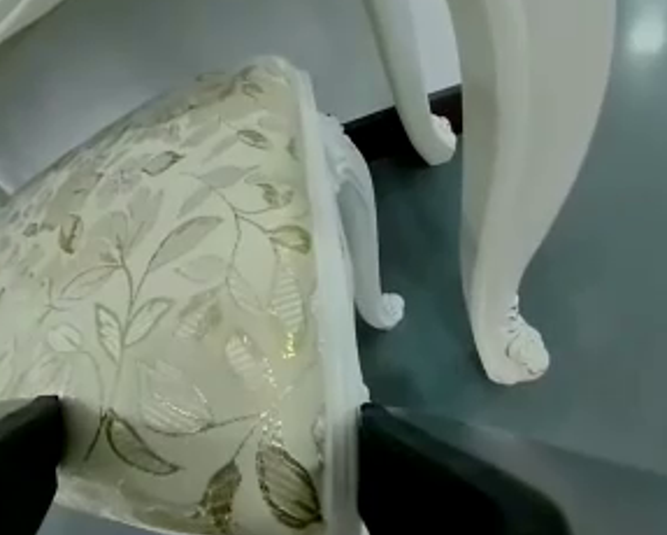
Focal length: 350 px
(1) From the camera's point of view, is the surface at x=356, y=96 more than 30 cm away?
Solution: Yep.
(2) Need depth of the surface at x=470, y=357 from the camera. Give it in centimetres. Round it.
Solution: 46 cm.
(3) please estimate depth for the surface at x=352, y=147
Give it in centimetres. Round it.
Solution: 27 cm.
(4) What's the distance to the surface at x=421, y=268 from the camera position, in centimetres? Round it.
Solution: 54 cm.
